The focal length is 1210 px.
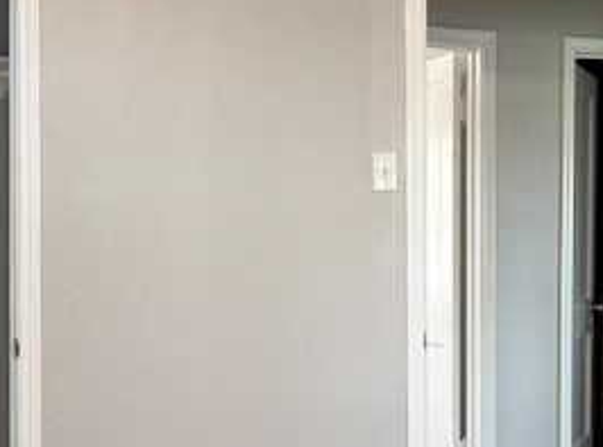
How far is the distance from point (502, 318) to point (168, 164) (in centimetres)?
206

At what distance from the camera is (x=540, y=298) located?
5280mm

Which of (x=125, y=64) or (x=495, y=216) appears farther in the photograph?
(x=495, y=216)

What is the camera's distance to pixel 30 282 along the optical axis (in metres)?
3.52

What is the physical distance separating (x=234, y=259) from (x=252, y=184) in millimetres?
237

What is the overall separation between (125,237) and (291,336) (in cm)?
60

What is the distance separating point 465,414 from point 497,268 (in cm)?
65

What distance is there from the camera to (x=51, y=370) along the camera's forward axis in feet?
11.6

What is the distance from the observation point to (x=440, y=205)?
5603 mm

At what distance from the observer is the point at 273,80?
150 inches

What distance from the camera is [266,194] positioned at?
379cm

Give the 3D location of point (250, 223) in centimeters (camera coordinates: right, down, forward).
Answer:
(-16, 0, 376)

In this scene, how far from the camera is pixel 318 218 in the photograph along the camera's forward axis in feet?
12.6

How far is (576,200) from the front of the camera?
5747 millimetres

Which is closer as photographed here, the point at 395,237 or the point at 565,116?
the point at 395,237

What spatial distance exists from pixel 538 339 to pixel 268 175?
197cm

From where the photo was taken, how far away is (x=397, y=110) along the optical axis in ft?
12.8

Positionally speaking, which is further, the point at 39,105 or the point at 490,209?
the point at 490,209

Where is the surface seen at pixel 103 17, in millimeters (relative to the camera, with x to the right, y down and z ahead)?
(-573, -595, 3636)

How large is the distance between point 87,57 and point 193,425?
1130mm

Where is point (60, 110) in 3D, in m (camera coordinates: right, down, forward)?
(-0.69, -0.32, 3.58)
